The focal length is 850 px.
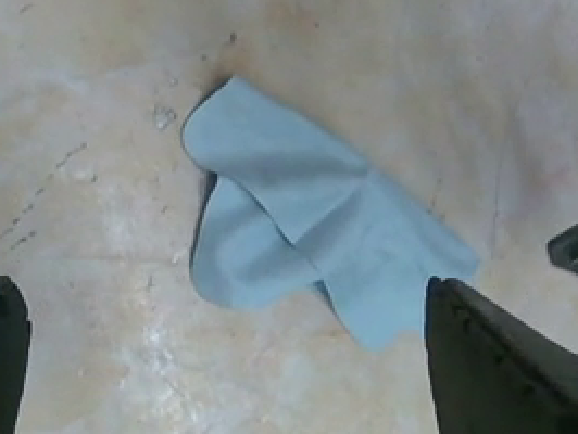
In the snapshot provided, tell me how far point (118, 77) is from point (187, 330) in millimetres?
96

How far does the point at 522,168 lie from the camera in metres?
0.409

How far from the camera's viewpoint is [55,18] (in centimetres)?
28.9

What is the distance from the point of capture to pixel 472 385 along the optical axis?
0.403 ft

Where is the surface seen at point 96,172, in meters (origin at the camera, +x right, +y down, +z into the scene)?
(-0.068, -0.016, 0.294)

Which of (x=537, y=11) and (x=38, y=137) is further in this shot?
(x=537, y=11)

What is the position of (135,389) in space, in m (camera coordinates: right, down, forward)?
(-0.054, 0.061, 0.297)

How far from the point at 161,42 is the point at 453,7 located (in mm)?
149

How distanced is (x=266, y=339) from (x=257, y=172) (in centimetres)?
6.4

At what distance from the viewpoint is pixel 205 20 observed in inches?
12.65

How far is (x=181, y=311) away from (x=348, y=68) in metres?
0.125

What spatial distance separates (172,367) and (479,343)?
0.202 metres

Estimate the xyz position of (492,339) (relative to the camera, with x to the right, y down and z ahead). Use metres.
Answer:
(0.027, 0.016, 0.116)

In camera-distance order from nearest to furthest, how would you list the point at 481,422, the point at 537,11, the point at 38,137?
the point at 481,422 < the point at 38,137 < the point at 537,11

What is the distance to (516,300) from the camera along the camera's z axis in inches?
15.75

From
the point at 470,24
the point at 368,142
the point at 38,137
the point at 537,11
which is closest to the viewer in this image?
the point at 38,137

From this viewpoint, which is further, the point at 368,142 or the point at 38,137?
the point at 368,142

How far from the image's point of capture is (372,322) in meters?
0.353

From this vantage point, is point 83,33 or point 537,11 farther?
point 537,11

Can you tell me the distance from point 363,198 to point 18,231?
0.439ft

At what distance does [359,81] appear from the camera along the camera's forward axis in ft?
1.179

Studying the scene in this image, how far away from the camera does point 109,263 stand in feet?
0.968

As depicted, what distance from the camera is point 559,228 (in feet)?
1.374
